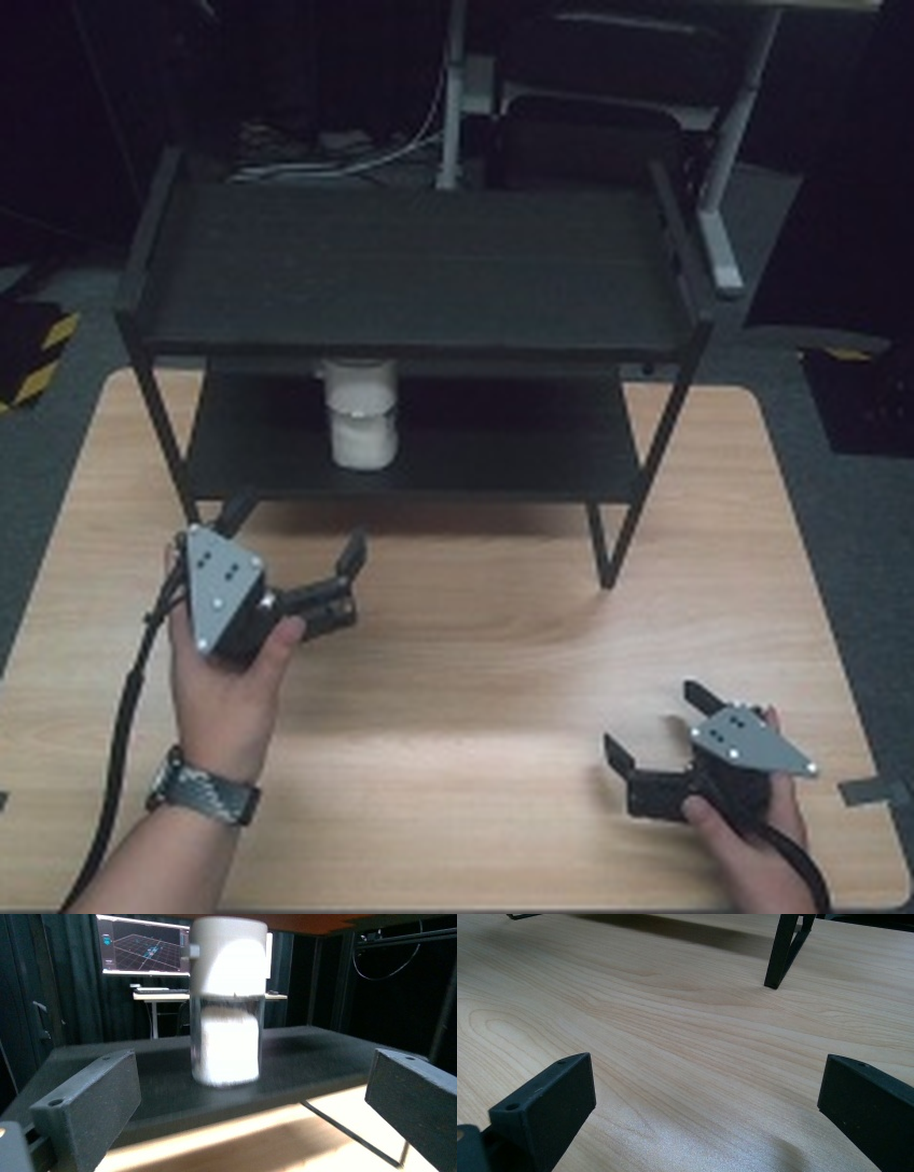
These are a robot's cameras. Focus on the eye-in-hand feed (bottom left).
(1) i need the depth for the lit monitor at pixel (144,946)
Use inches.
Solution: 68.2 inches.
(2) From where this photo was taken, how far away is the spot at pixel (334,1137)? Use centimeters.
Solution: 34.9 centimeters.
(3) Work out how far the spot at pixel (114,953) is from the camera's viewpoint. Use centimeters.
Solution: 166.0 centimeters.
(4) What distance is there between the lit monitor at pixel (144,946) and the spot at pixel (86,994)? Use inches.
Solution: 22.5 inches.
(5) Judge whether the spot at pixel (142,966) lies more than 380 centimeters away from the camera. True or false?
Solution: False.
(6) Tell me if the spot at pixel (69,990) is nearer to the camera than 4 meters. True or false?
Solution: True.
